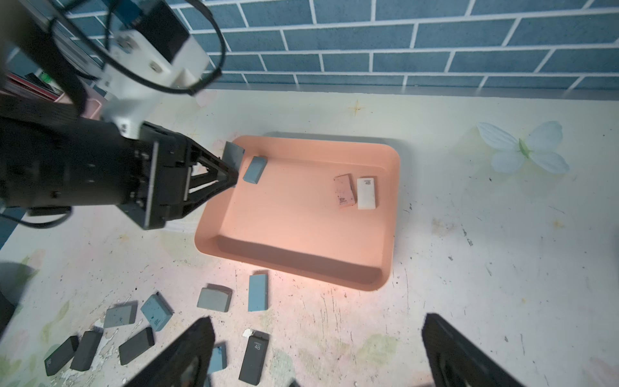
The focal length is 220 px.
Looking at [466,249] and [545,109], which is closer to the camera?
[466,249]

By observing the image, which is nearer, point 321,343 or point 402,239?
point 321,343

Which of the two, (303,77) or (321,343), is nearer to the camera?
(321,343)

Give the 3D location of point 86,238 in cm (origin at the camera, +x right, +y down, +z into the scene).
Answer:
(-42.2, 6.8, 40.6)

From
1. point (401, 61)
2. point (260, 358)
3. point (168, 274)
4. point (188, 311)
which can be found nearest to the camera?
point (260, 358)

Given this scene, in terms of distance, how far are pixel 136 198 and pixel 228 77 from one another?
442 mm

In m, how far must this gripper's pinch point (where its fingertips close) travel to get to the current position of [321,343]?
0.211

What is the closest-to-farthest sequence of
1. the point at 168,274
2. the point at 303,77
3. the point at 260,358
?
the point at 260,358
the point at 168,274
the point at 303,77

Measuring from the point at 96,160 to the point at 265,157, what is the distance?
0.264 m

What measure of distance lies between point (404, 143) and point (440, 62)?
5.74 inches

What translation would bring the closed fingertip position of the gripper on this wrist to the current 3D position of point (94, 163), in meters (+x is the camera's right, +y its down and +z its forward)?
(-0.138, -0.072, 0.043)

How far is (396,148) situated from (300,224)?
19.1 centimetres

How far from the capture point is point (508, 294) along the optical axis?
253 millimetres

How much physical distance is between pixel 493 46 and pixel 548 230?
0.255 meters

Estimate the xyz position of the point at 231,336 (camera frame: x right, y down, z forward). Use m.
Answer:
(-0.108, 0.172, 0.294)

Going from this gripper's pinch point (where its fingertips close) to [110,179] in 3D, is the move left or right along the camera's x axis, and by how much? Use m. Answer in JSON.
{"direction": "left", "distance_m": 0.137}

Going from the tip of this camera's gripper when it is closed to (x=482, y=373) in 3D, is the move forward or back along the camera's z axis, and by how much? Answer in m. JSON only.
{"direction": "back", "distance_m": 0.032}

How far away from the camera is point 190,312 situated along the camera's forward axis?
1.041 feet

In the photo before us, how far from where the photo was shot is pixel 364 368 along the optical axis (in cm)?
25.3

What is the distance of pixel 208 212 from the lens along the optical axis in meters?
0.334

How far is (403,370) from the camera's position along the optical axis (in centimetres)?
24.5

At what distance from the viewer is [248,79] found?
501 mm

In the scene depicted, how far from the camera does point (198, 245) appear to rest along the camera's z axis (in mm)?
320

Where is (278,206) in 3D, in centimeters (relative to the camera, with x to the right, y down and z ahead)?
(-5.3, 1.1, 35.3)

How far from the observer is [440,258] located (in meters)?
0.280

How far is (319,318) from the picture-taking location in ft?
0.924

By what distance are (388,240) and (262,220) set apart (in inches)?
7.54
